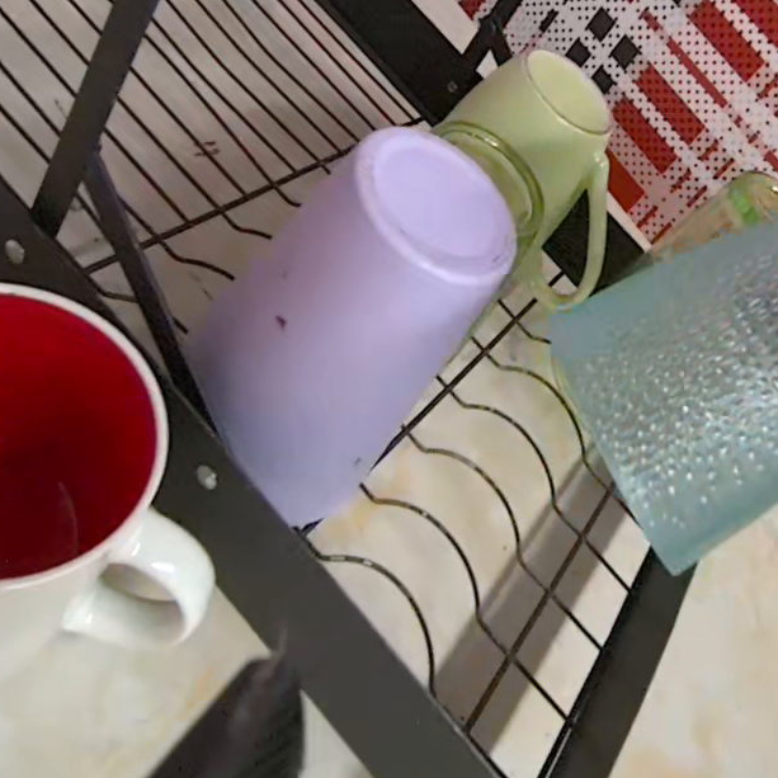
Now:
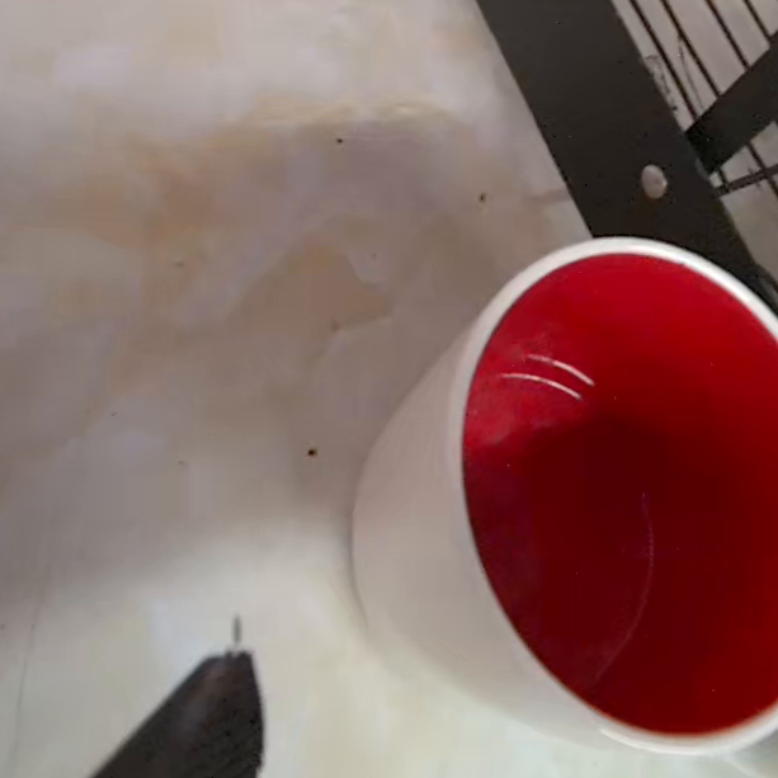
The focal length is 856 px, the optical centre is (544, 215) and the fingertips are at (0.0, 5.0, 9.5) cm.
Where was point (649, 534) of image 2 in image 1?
[65, 503]
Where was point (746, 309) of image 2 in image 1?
[56, 307]
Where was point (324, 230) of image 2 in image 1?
out of view
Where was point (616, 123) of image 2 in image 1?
out of view
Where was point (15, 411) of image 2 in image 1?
out of view
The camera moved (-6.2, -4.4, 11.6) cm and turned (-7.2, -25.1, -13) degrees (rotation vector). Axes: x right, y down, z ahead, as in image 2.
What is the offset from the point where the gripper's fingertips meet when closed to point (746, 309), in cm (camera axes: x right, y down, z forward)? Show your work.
Match in image 1: (56, 307)
Lens distortion: small
Without the rotation = (56, 307) rotated by (7.2, 25.1, 13) degrees = (477, 135)
Parallax in x = 477 − 746 = -269 px
Pixels from centre = 477 − 544 = -67 px
Depth = (focal length × move right − pixels from centre × move ahead) ÷ parallax = (856 × (-6.2) − (-67) × 11.6) ÷ (-269) = (-5307.2 − (-777.2)) ÷ (-269) = -4530 ÷ (-269) = 16.8 cm
Right of the camera = (x − centre x) × depth ÷ focal length = (746 − 544) × 16.8 ÷ 856 = 4.0 cm
Down from the camera = (y − centre y) × depth ÷ focal length = (309 − 215) × 16.8 ÷ 856 = 1.8 cm
From the fingertips = (right, down, depth) − fingertips = (4.0, 1.8, 16.8) − (0.0, 5.0, 9.5) = (4.0, -3.2, 7.3) cm
Between the fingers? no
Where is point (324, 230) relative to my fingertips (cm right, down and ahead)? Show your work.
Match in image 1: out of view, so can't triangulate
Estimated depth ≈ 23.4 cm
Right of the camera = (x − centre x) × depth ÷ focal length = (324 − 544) × 23.4 ÷ 856 = -6.0 cm
Down from the camera = (y − centre y) × depth ÷ focal length = (230 − 215) × 23.4 ÷ 856 = 0.4 cm
From the fingertips = (right, down, depth) − fingertips = (-6.0, 0.4, 23.4) − (0.0, 5.0, 9.5) = (-6.0, -4.6, 13.9) cm
Between the fingers? no
